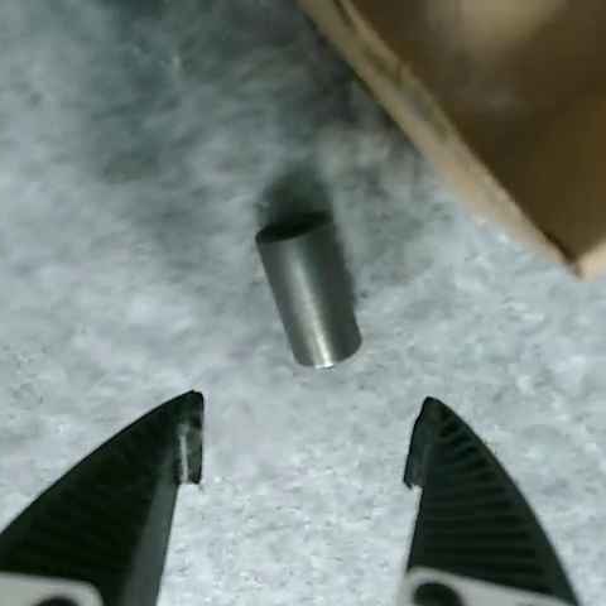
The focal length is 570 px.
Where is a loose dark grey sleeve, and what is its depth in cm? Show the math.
Pixel: (308, 291)
Edge pixels: (290, 217), (334, 364)
Apparent size = sqrt((334 - 290)**2 + (364 - 217)**2) = 153 px
Actual size ~ 3.8 cm
Distance = focal length * actual size / apparent size = 570 * 3.8 / 153 = 14.2 cm
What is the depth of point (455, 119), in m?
0.134
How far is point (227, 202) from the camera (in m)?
0.138
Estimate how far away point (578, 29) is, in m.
0.130
